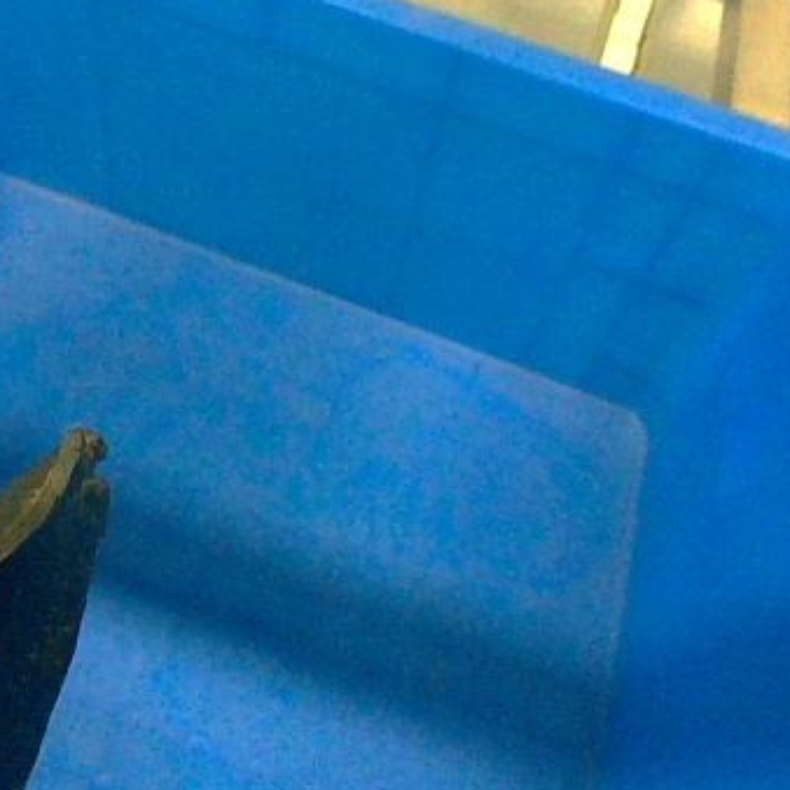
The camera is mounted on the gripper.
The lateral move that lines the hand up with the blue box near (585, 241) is 5 cm right.
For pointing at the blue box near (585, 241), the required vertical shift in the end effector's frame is down.
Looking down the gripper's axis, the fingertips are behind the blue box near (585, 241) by 23 cm.
